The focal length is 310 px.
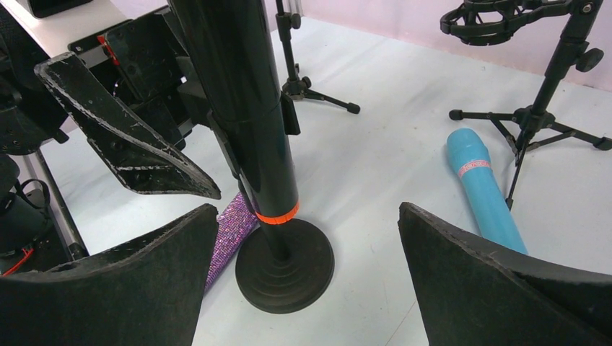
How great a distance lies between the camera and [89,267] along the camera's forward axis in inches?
2.88

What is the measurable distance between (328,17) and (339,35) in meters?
0.121

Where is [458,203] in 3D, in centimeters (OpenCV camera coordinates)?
(18.2, 3.5, 37.5)

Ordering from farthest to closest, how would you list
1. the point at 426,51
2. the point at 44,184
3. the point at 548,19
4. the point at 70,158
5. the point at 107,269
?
the point at 426,51 > the point at 70,158 > the point at 548,19 > the point at 44,184 > the point at 107,269

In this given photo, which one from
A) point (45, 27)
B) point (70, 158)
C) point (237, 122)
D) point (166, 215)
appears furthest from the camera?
point (70, 158)

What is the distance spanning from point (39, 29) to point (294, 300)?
0.949ft

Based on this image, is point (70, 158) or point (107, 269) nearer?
point (107, 269)

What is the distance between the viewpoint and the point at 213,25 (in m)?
0.116

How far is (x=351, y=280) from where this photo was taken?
0.327 m

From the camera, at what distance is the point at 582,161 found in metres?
0.394

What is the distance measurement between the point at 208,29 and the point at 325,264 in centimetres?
26.8

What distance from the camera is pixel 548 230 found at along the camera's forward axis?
33.6 cm

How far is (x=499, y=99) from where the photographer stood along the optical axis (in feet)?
1.646

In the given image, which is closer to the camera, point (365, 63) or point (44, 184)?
point (44, 184)

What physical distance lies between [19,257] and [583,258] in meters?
0.653

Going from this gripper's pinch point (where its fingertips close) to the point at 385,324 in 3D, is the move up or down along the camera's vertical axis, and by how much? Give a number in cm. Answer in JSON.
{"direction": "down", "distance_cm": 12.5}

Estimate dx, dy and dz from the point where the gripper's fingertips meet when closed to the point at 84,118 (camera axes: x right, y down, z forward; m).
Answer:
(-0.136, -0.051, 0.038)

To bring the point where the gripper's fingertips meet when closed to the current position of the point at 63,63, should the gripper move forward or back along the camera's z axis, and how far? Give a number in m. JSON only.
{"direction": "forward", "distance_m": 0.022}

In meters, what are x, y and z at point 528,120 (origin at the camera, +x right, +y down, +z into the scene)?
(0.262, -0.064, 0.366)

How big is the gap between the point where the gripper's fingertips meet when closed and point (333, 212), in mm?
246

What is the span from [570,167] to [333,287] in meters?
0.338

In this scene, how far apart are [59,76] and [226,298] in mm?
252

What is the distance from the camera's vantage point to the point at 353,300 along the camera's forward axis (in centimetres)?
31.3

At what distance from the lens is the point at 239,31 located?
12.1 centimetres

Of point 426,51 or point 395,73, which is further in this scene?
point 426,51

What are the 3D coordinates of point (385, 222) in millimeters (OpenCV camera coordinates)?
(91, 57, 370)

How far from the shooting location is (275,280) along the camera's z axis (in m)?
0.324
